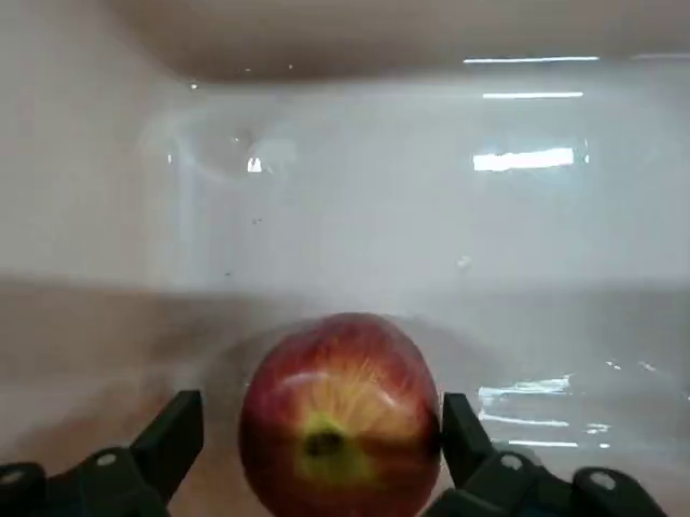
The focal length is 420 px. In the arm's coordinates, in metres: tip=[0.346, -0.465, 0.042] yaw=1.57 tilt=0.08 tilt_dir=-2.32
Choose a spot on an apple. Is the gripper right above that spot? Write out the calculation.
Apple: at (340, 415)
Going straight down, the gripper lands at: (324, 399)
Offset right in the image ≈ 0.008 m
Offset up in the image ≈ 0.005 m, after correcting for the viewing angle (in raw pixels, the point is below the landing spot)
Image right, in the arm's axes = (cos(yaw), sin(yaw)) = (cos(1.57), sin(1.57)) = (0.001, 1.000)
Image up, in the arm's axes = (-sin(yaw), cos(yaw)) = (-1.000, 0.001)
Move = offset right × image right + offset up × image up = 0.008 × (0.001, 1.000) + 0.005 × (-1.000, 0.001) = (-0.005, 0.008) m
Goal = tip + move = (0.346, -0.465) + (-0.005, 0.008) = (0.341, -0.457) m
Length of the move = √((-0.005)² + 0.008²) = 0.009 m
Lined up (within 0.02 m)? 0.009 < 0.02, so yes
